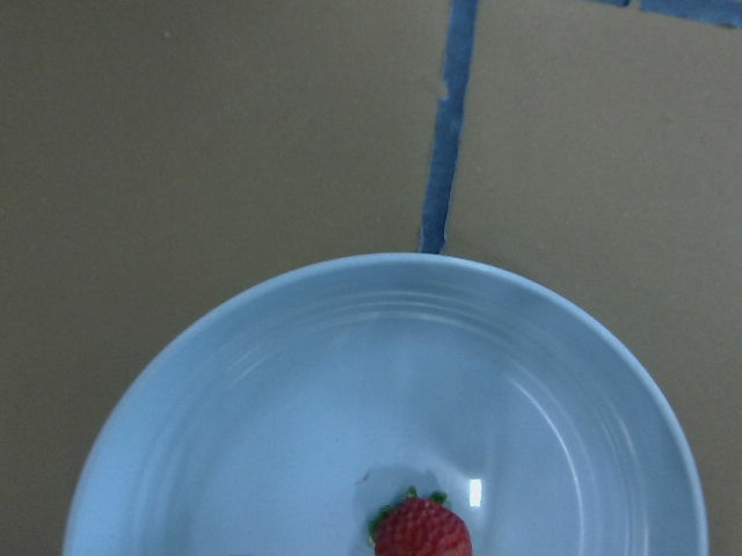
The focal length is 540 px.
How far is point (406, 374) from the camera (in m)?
0.185
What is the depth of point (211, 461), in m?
0.177
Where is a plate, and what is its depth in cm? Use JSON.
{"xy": [356, 379], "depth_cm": 18.3}
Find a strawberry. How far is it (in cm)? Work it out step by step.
Pixel: (413, 527)
Endpoints: (372, 521), (463, 521)
Apparent size = 463 − 372 = 91 px
Physical size ≈ 3.1 cm
Depth = focal length × physical size / apparent size = 540 × 3.1 / 91 = 18.4 cm
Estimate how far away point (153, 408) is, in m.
0.161
